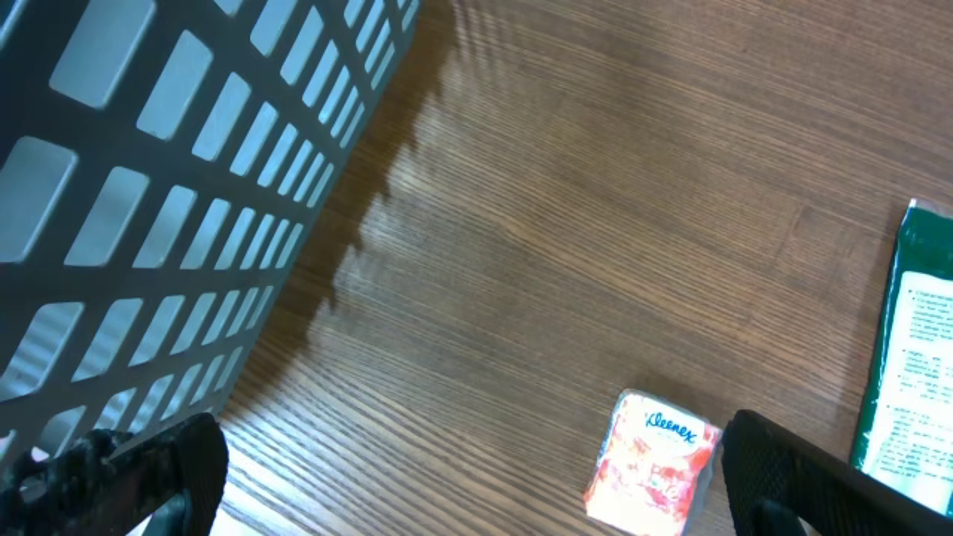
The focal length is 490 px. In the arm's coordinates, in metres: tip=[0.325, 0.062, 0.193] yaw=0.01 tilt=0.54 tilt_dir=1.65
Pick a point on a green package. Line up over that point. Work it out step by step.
Green package: pixel (901, 453)
Where the gripper would land: (491, 350)
Gap right in the picture: about 0.231 m
Gap up in the picture: about -0.054 m
Picture right, in the arm's axes = (cos(yaw), sin(yaw)) = (cos(0.01), sin(0.01)) = (1.000, 0.010)
Picture up, in the arm's axes = (-sin(yaw), cos(yaw)) = (-0.010, 1.000)
Move = gap right * picture right + gap up * picture up = 0.231 * (1.000, 0.010) + (-0.054) * (-0.010, 1.000) = (0.232, -0.052) m
Goal = tip + move = (0.325, 0.062) + (0.232, -0.052) = (0.557, 0.010) m
Distance to move = sqrt(0.232^2 + (-0.052)^2) = 0.238 m
Already lined up (within 0.02 m)? 0.238 >= 0.02, so no
